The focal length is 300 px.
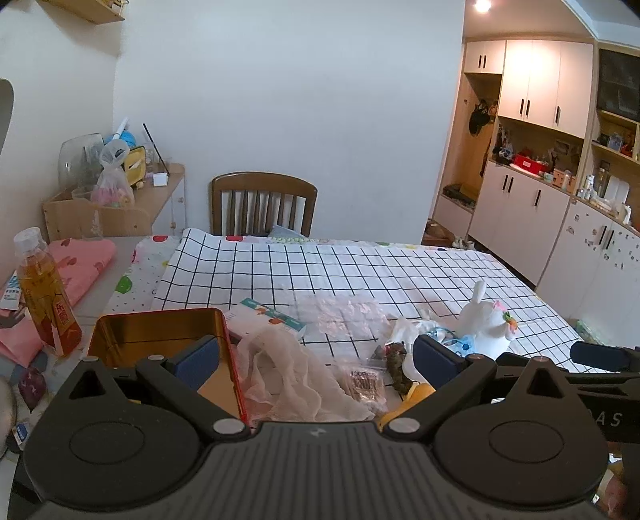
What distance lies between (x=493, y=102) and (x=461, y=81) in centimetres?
41.9

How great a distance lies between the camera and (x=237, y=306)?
46.1cm

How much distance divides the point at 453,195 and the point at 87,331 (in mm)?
3290

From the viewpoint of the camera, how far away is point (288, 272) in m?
0.606

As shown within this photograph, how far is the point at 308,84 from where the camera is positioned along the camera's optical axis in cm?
111.4

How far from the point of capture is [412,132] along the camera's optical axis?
1329mm

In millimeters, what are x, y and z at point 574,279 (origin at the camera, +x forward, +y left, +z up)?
(1592, -1873, -94)

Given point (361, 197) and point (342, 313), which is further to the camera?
point (361, 197)

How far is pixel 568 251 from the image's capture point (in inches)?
64.44

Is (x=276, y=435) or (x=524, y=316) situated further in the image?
(x=524, y=316)

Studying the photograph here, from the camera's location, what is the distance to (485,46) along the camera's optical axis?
205.9 cm

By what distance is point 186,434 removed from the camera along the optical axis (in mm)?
53

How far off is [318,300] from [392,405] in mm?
242

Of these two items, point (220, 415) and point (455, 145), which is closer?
point (220, 415)

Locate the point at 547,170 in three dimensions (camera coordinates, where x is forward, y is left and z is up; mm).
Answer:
(1876, -1929, 807)

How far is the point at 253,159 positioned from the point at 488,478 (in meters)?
1.334

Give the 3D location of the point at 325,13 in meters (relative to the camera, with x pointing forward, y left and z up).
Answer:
(0.948, -0.034, 1.095)

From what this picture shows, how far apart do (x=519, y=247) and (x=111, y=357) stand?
8.784 ft

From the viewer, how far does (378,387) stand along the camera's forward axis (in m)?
0.357

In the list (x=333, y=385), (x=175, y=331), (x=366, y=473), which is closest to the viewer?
(x=366, y=473)

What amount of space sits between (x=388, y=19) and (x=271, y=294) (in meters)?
1.341

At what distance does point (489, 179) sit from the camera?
239.0 cm

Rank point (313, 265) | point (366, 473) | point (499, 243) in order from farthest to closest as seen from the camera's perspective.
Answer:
point (499, 243), point (313, 265), point (366, 473)
